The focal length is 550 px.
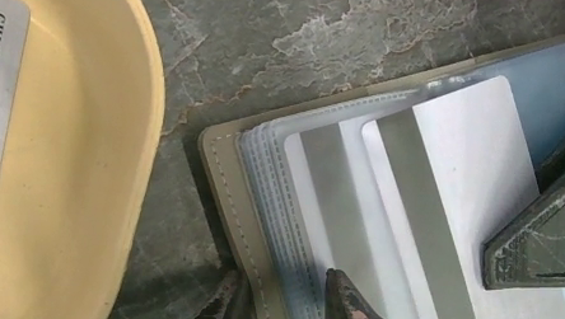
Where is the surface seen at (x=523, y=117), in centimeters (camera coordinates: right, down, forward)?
(7.9, -1.4, 18.1)

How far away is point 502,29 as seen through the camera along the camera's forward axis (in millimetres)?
203

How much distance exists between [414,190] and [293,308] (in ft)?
0.161

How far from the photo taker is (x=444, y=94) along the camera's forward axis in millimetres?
167

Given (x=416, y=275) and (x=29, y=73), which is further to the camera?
(x=416, y=275)

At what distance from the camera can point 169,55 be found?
155 mm

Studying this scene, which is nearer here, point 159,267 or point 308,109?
point 159,267

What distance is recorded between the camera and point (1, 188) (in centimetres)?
13.1

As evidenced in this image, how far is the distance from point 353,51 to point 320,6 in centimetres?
1.7

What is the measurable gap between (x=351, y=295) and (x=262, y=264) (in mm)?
37

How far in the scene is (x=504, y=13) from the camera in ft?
0.671

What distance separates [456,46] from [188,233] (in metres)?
0.113

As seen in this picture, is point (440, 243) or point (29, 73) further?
point (440, 243)

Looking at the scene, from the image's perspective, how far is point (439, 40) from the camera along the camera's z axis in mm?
192

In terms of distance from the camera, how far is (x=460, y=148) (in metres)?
0.166

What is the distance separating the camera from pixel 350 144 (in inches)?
6.07

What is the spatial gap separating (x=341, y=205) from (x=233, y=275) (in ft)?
0.116

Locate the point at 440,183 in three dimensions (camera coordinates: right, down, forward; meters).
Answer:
(0.047, 0.007, 0.163)

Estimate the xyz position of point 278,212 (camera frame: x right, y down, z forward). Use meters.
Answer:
(-0.001, 0.015, 0.148)

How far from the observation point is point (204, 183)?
0.506ft

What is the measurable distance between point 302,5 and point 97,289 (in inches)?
4.27
